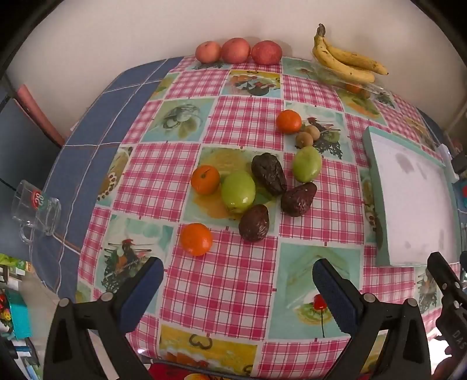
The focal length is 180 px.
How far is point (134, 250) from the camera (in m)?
0.204
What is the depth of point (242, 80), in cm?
31.0
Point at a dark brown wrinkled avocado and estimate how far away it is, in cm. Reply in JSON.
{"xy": [266, 169], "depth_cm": 20.4}
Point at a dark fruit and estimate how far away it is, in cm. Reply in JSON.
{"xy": [295, 202], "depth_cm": 19.1}
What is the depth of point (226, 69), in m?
0.339
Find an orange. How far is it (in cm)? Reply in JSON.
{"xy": [195, 235], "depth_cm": 18.2}
